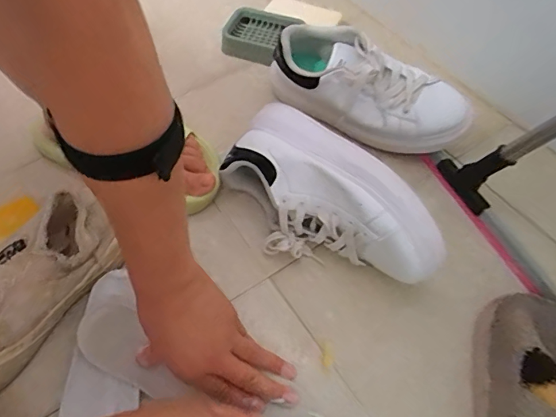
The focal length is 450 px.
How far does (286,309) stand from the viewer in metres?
0.484

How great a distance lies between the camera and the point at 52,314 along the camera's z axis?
416 millimetres

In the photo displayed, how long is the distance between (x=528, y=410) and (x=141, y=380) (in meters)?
0.328

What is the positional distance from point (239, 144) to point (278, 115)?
0.192 ft

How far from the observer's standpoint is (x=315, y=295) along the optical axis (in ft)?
1.630

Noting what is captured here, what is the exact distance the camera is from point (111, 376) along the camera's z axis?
41.6 centimetres

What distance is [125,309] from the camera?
441 millimetres

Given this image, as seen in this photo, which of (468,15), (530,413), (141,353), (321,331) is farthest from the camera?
(468,15)

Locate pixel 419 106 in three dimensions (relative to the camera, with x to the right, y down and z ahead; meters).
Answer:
(0.169, -0.124, 0.556)

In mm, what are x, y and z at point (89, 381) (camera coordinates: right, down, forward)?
(-175, 159, 410)

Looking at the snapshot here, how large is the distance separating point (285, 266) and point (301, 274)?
20 millimetres

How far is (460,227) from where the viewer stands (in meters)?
0.558

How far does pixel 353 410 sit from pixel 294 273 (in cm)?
14.2

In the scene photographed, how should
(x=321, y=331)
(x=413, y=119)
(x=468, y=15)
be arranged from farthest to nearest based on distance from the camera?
(x=468, y=15), (x=413, y=119), (x=321, y=331)

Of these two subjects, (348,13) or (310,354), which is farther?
(348,13)

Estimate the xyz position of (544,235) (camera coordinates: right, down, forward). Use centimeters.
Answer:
(30.9, 3.0, 56.4)

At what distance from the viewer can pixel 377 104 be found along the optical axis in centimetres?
55.5

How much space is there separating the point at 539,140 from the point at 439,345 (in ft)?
0.759

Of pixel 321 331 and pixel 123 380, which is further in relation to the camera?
pixel 321 331

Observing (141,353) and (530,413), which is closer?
(530,413)

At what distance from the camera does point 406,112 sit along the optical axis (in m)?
0.550

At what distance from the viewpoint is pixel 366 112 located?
0.560 m

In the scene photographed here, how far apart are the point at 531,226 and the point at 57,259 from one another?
0.539m
